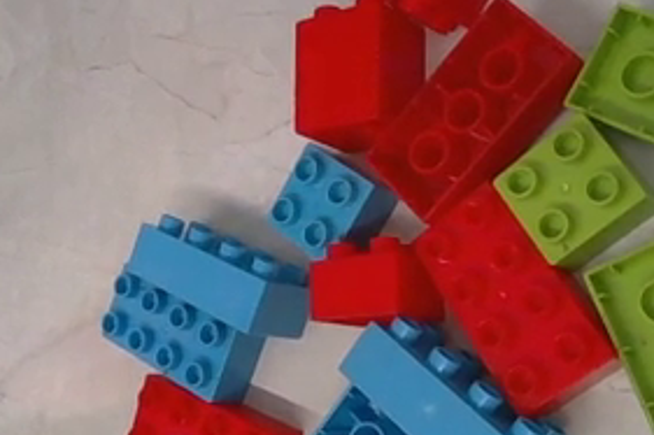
Looking at the picture, what's the actual width of the narrower lime brick at (578, 198) in meters?
=> 0.031 m
Next, the distance between the large blue brick at (422, 384) and the narrower lime brick at (578, 198). [meters]
=> roughly 0.068 m
